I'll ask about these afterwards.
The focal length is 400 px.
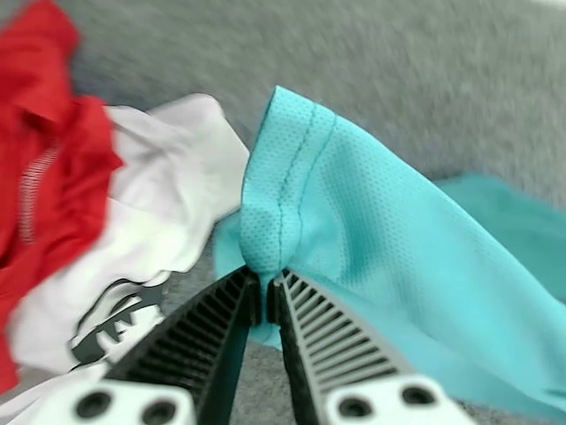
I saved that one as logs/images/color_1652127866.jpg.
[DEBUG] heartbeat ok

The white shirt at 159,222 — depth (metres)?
0.288 m

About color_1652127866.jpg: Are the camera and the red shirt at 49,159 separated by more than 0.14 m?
yes

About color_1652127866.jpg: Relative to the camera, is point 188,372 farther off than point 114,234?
no

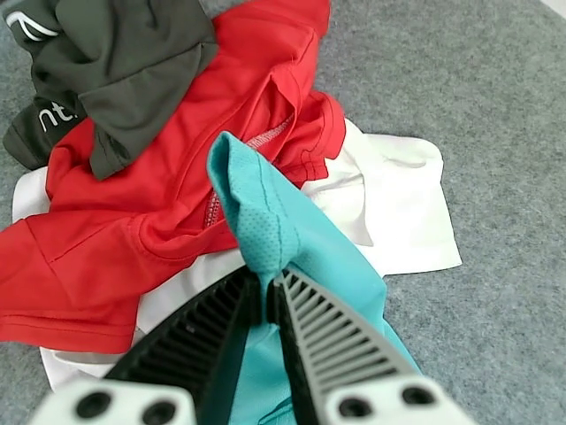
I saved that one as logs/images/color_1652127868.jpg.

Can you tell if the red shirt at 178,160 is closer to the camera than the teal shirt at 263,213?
no

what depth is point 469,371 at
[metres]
0.255 m

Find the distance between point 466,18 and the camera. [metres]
0.321 m

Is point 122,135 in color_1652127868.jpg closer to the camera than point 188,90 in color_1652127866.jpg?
yes

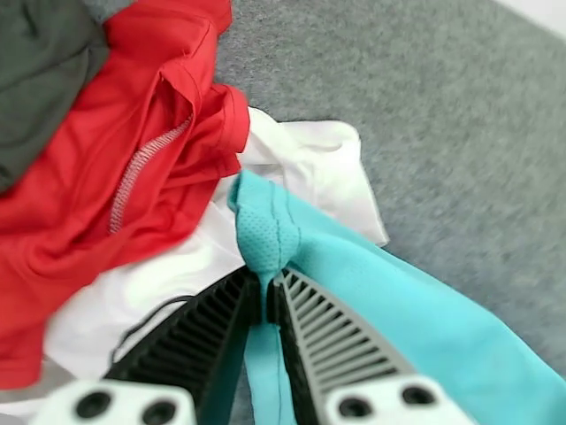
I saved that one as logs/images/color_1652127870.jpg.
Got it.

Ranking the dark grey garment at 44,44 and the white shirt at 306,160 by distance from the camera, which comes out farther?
the white shirt

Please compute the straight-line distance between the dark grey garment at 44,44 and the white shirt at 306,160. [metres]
0.167 m

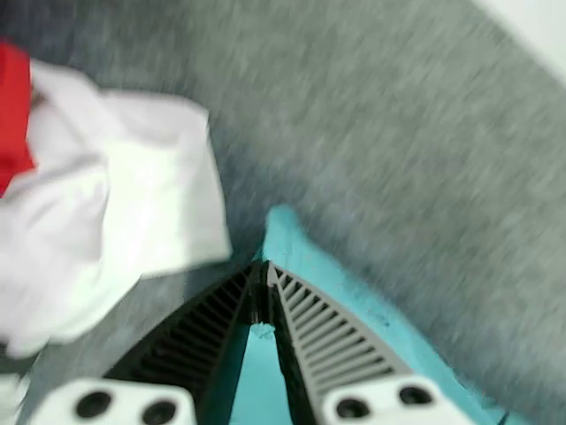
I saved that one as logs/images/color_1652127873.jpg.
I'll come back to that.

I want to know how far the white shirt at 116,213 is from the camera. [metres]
0.210 m

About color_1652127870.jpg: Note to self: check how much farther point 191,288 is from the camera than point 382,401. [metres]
0.159 m

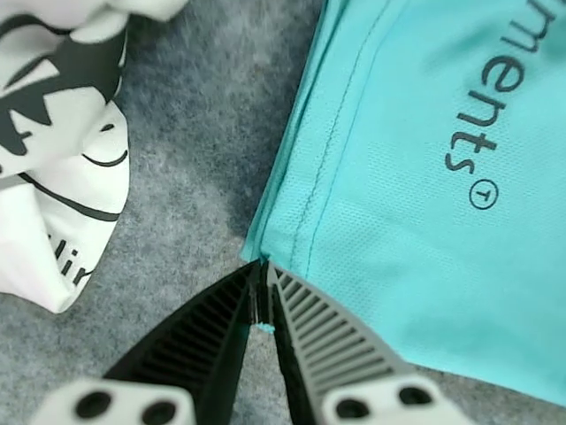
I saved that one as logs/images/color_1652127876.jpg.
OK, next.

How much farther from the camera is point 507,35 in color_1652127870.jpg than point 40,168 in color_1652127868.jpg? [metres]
0.054 m

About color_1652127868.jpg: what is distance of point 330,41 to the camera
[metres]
0.306 m

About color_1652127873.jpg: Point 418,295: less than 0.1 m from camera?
no

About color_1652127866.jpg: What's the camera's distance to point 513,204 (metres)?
0.310 m

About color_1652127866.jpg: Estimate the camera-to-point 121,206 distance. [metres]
0.289 m

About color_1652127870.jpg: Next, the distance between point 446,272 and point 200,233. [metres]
0.164 m

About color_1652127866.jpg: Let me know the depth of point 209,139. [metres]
0.319 m

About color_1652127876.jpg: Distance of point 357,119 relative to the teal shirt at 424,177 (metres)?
0.033 m

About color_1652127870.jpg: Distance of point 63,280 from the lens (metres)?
0.197 m

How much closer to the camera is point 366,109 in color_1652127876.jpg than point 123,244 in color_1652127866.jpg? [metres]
0.145 m

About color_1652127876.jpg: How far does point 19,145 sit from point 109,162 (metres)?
0.029 m

